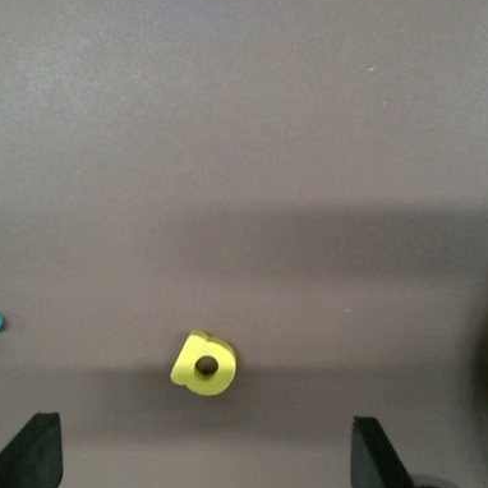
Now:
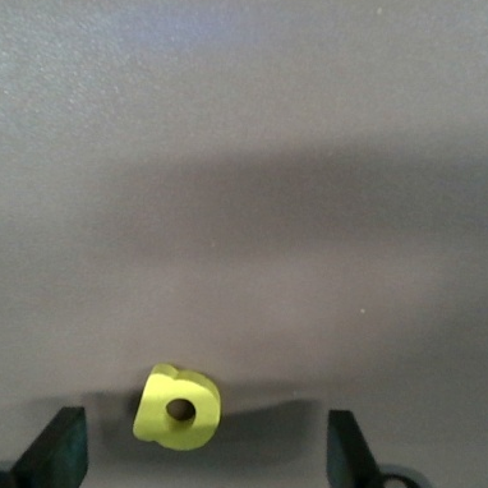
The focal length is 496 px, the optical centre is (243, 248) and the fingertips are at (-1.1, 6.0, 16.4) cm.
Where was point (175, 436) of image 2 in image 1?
[200, 383]
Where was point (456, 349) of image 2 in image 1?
[412, 350]
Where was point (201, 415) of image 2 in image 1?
[221, 370]
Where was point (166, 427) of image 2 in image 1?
[195, 376]
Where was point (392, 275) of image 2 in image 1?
[372, 292]
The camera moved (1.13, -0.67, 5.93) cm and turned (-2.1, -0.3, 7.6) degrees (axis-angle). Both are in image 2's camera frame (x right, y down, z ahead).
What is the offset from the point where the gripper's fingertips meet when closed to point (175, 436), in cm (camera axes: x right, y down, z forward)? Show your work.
Match in image 1: (200, 383)
Lens distortion: small
Without the rotation = (200, 383) rotated by (2.1, 0.3, -7.6) degrees = (220, 368)
Parallax in y = 368 - 436 = -68 px
Pixels from centre = 368 - 248 = 120 px
Depth = (focal length * move down - pixels from centre * move ahead) / parallax = (496 * (-0.67) - 120 * 5.93) / (-68) = (-332.32 - 711.6) / (-68) = -1043.92 / (-68) = 15.4 cm
Right of the camera = (x - centre x) * depth / focal length = (175 - 243) * 15.4 / 496 = -2.1 cm
Down from the camera = (y - centre y) * depth / focal length = (436 - 248) * 15.4 / 496 = 5.8 cm
From the fingertips = (right, down, depth) - fingertips = (-2.1, 5.8, 15.4) - (-1.1, 6.0, 16.4) = (-1.0, -0.2, -1.0) cm
Is that point where the fingertips would close? yes
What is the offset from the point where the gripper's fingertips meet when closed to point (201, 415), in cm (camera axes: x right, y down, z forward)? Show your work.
Match in image 1: (221, 370)
Lens distortion: small
Without the rotation = (221, 370) rotated by (2.1, 0.3, -7.6) degrees = (239, 353)
Parallax in y = 353 - 415 = -62 px
Pixels from centre = 353 - 248 = 105 px
Depth = (focal length * move down - pixels from centre * move ahead) / parallax = (496 * (-0.67) - 105 * 5.93) / (-62) = (-332.32 - 622.65) / (-62) = -954.97 / (-62) = 15.4 cm
Right of the camera = (x - centre x) * depth / focal length = (201 - 243) * 15.4 / 496 = -1.3 cm
Down from the camera = (y - centre y) * depth / focal length = (415 - 248) * 15.4 / 496 = 5.2 cm
From the fingertips = (right, down, depth) - fingertips = (-1.3, 5.2, 15.4) - (-1.1, 6.0, 16.4) = (-0.2, -0.8, -1.0) cm
Is that point where the fingertips would close? yes
